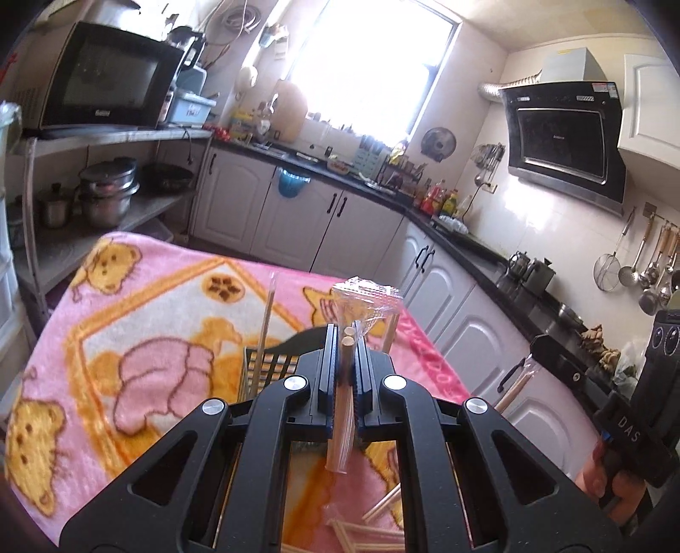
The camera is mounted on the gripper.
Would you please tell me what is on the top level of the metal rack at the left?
A black microwave

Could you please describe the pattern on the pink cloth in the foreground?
It has yellow-orange cartoon bears and an orange diamond-shaped border.

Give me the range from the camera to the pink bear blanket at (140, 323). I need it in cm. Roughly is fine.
32 cm

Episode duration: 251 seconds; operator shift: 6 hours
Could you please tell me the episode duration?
251 seconds

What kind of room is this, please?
A kitchen

